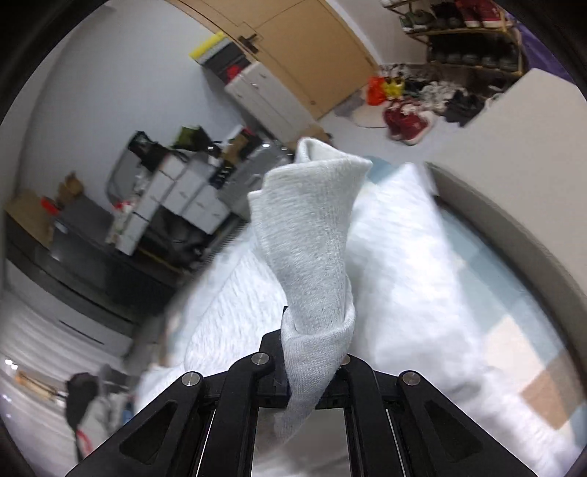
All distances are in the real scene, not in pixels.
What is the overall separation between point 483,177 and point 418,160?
0.772 m

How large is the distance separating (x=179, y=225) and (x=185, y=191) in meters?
0.371

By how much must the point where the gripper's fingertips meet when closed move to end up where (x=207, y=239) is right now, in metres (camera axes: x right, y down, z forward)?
(-0.706, -0.141, 1.496)

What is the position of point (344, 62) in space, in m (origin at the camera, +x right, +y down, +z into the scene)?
(0.358, -1.531, 1.314)

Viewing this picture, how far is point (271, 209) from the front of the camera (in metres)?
0.062

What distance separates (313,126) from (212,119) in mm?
804

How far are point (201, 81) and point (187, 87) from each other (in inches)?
4.55

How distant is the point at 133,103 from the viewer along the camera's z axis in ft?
3.536

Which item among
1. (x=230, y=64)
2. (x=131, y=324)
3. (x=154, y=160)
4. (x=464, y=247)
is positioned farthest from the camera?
(x=131, y=324)

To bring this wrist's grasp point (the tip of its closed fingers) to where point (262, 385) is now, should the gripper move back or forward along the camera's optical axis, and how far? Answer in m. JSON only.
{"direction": "back", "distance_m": 0.061}

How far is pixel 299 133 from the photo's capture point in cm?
125.1

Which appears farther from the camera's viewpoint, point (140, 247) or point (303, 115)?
point (140, 247)

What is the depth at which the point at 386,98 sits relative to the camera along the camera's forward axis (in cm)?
112.1

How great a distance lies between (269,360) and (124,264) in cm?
192.8

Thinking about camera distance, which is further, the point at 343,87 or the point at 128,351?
the point at 128,351

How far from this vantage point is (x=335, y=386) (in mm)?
70

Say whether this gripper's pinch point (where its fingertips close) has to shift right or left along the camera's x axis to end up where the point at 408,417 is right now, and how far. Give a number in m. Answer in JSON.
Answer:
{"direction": "right", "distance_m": 0.031}

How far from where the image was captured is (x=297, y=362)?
0.066 m

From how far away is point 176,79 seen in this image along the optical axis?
3.624ft

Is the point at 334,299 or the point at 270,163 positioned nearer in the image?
the point at 334,299

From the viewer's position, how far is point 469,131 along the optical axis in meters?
0.158

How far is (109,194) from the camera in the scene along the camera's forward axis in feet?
4.447

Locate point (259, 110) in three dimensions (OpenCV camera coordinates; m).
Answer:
(-0.235, -0.822, 1.111)

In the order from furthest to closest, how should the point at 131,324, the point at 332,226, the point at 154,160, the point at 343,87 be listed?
the point at 131,324 → the point at 343,87 → the point at 154,160 → the point at 332,226

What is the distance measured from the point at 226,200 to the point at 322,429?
1250 mm

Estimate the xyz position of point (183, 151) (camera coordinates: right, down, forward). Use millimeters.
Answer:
(-799, -702, 1306)

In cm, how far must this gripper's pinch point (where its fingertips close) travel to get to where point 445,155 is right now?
19.3
